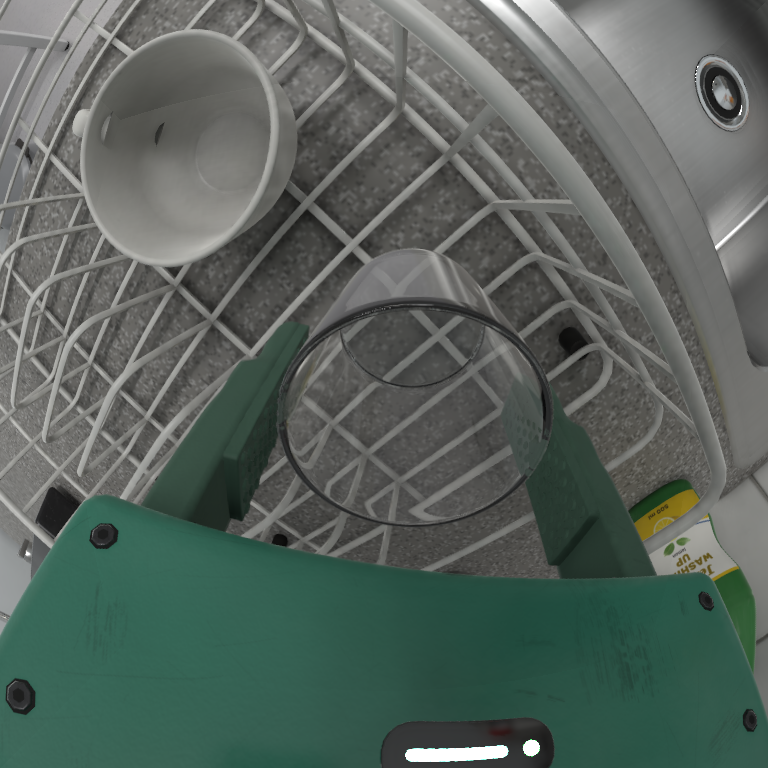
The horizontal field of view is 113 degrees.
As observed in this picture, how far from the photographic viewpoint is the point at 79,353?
9.18 inches

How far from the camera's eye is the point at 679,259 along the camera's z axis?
6.84 inches

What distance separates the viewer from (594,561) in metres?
0.08

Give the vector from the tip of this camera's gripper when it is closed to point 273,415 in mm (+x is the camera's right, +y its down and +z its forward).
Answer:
(-41, 15, -43)

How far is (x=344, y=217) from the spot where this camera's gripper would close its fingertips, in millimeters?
92

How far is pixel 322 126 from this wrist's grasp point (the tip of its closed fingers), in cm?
12.6

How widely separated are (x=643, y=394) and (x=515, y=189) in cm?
19.0

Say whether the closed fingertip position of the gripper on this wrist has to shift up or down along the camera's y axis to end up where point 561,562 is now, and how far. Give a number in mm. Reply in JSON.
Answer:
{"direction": "down", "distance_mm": 54}

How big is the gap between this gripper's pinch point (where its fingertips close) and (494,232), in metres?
0.09

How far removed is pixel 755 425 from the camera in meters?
0.23

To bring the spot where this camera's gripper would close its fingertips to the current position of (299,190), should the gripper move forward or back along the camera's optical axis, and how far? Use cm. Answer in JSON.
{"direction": "forward", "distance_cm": 2.1}

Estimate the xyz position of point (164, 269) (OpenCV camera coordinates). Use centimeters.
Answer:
(-12.4, -6.5, 19.1)

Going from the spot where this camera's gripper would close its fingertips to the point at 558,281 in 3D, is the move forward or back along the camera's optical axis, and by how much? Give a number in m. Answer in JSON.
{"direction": "forward", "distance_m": 0.026}

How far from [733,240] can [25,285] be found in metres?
0.68

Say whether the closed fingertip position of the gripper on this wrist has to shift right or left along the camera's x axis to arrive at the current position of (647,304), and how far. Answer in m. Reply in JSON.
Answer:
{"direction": "right", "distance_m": 0.051}

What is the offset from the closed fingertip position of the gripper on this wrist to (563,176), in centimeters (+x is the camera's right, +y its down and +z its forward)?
(2.6, -3.6, -8.0)

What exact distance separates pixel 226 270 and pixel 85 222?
0.364 feet

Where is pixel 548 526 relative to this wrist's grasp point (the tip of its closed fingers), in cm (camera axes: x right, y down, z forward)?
(3.4, 4.5, -5.0)

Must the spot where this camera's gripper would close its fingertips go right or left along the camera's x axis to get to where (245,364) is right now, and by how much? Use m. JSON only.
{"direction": "left", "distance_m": 0.049}

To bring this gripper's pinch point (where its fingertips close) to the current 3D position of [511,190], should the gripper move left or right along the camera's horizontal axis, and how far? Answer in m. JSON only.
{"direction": "right", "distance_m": 0.053}
